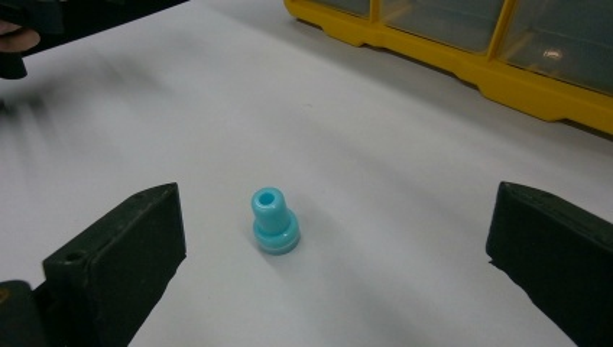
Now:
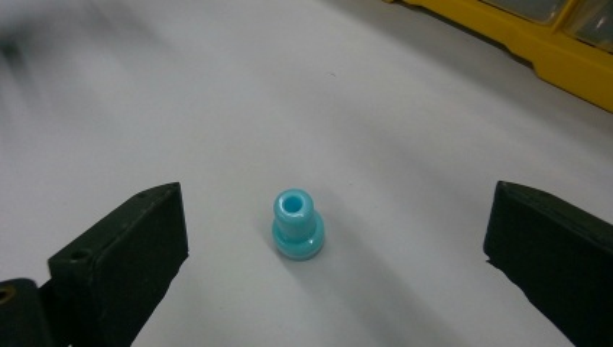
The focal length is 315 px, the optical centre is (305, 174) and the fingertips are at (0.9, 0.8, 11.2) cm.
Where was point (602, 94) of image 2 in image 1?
[536, 107]
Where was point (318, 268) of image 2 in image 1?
[296, 261]
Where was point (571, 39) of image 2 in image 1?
[504, 64]
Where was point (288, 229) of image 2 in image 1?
[264, 222]
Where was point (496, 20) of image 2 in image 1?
[443, 54]
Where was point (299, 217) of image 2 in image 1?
[271, 208]
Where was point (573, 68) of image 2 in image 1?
[509, 87]
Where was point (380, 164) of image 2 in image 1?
[350, 173]
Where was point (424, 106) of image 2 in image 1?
[388, 126]
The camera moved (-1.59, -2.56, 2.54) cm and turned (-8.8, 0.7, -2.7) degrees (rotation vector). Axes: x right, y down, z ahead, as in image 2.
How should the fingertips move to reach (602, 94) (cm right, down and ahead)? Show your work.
In image 1: (536, 107)
Lens distortion: small
Corrected for the turn = (536, 107) rotated by (8.8, -0.7, 2.7) degrees = (544, 67)
Parallax in x = 544 − 602 = -58 px
Pixels from centre = 544 − 305 = 239 px
Depth = (focal length × move right − pixels from centre × move ahead) ÷ parallax = (315 × (-1.59) − 239 × 2.54) ÷ (-58) = (-500.85 − 607.06) ÷ (-58) = -1107.91 ÷ (-58) = 19.1 cm
Right of the camera ≈ 18.2 cm
Down from the camera ≈ -4.9 cm
Offset = (right, down, depth) − fingertips = (18.2, -4.9, 19.1) − (0.9, 0.8, 11.2) = (17.3, -5.7, 7.9) cm
Between the fingers? no
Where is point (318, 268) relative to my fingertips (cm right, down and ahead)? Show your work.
In image 1: (296, 261)
Lens distortion: small
Corrected for the turn = (296, 261) rotated by (8.8, -0.7, 2.7) degrees = (290, 210)
Parallax in y = 210 − 268 = -58 px
Pixels from centre = 210 − 174 = 36 px
Depth = (focal length × move down − pixels from centre × move ahead) ÷ parallax = (315 × (-2.56) − 36 × 2.54) ÷ (-58) = (-806.4 − 91.44) ÷ (-58) = -897.84 ÷ (-58) = 15.5 cm
Right of the camera = (x − centre x) × depth ÷ focal length = (318 − 305) × 15.5 ÷ 315 = 0.6 cm
Down from the camera = (y − centre y) × depth ÷ focal length = (268 − 174) × 15.5 ÷ 315 = 4.6 cm
Offset = (right, down, depth) − fingertips = (0.6, 4.6, 15.5) − (0.9, 0.8, 11.2) = (-0.3, 3.8, 4.3) cm
Between the fingers? no
